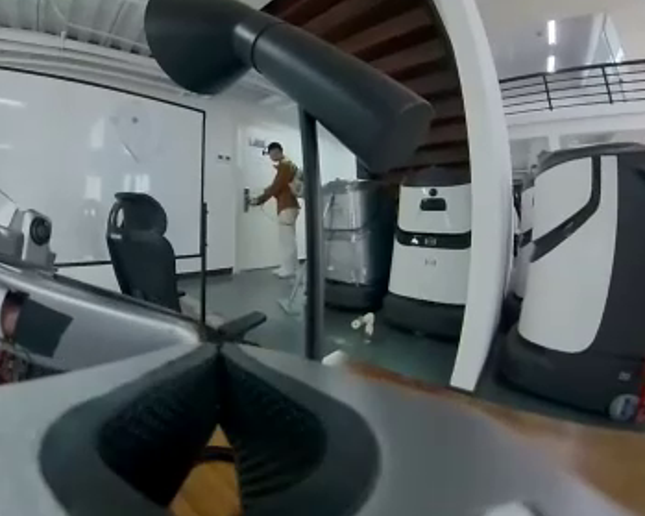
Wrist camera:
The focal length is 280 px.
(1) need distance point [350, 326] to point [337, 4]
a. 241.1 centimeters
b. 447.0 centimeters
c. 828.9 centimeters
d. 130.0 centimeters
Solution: a
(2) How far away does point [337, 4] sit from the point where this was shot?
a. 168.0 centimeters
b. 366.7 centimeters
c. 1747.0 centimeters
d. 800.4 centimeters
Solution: a
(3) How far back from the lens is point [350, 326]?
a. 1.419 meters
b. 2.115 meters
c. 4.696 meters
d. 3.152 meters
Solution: b
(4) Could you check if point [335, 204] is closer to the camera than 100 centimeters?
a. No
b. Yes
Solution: a
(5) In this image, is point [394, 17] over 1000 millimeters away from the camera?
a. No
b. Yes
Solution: b
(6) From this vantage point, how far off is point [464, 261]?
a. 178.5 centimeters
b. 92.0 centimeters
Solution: a
